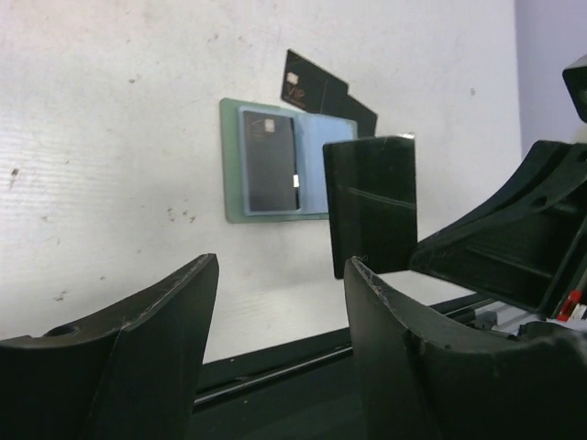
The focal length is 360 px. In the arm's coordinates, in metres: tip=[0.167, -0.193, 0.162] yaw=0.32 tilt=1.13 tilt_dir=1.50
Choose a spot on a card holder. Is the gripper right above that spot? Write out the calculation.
Card holder: at (231, 165)
Going straight down, the gripper lands at: (161, 262)
Gap right in the picture ≈ 0.052 m
Gap up in the picture ≈ 0.080 m
Picture right, in the arm's axes = (cos(yaw), sin(yaw)) = (cos(0.32), sin(0.32)) = (0.949, 0.315)
Picture up, in the arm's axes = (-sin(yaw), cos(yaw)) = (-0.315, 0.949)
Move = gap right * picture right + gap up * picture up = 0.052 * (0.949, 0.315) + 0.080 * (-0.315, 0.949) = (0.024, 0.092) m
Goal = tip + move = (0.167, -0.193) + (0.024, 0.092) = (0.191, -0.101) m
Distance to move = sqrt(0.024^2 + 0.092^2) = 0.095 m
Lined up (within 0.02 m)? 0.095 >= 0.02, so no
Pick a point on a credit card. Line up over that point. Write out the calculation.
Credit card: at (371, 203)
Going straight down, the gripper lands at: (161, 262)
Gap right in the picture ≈ 0.074 m
Gap up in the picture ≈ 0.036 m
Picture right, in the arm's axes = (cos(yaw), sin(yaw)) = (cos(0.32), sin(0.32)) = (0.949, 0.315)
Picture up, in the arm's axes = (-sin(yaw), cos(yaw)) = (-0.315, 0.949)
Move = gap right * picture right + gap up * picture up = 0.074 * (0.949, 0.315) + 0.036 * (-0.315, 0.949) = (0.059, 0.057) m
Goal = tip + move = (0.167, -0.193) + (0.059, 0.057) = (0.226, -0.136) m
Distance to move = sqrt(0.059^2 + 0.057^2) = 0.082 m
Already lined up (within 0.02 m)? 0.082 >= 0.02, so no
